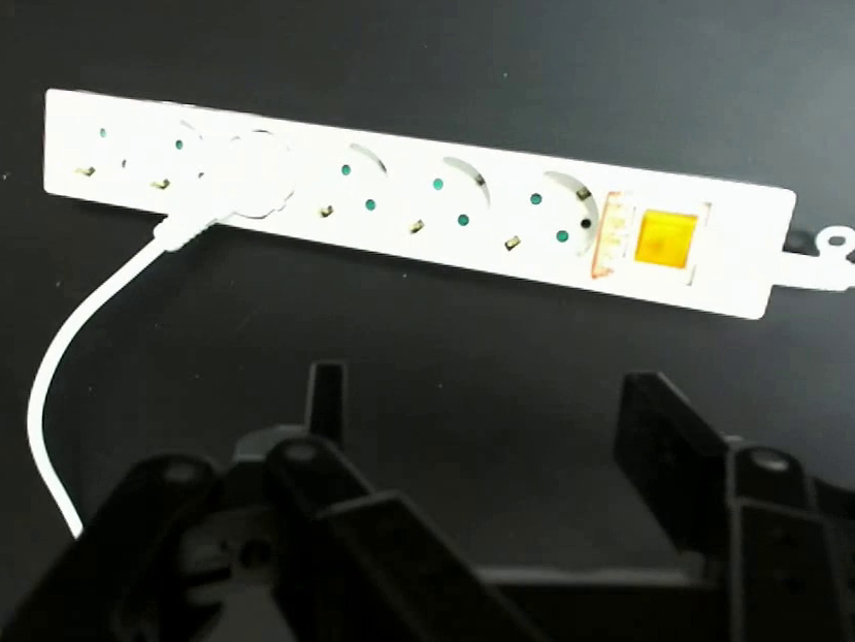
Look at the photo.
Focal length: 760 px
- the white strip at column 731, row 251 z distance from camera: 29 centimetres
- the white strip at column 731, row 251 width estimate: 5 centimetres
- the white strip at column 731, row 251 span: 34 centimetres
